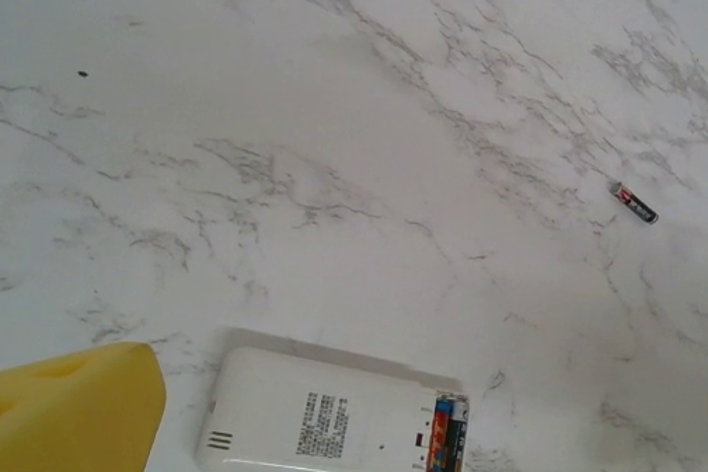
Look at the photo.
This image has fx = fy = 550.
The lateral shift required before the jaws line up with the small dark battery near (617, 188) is 13.1 centimetres right.
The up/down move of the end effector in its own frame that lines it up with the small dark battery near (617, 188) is 11.7 centimetres down.
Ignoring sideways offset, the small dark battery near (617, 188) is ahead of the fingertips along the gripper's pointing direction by 29.6 centimetres.
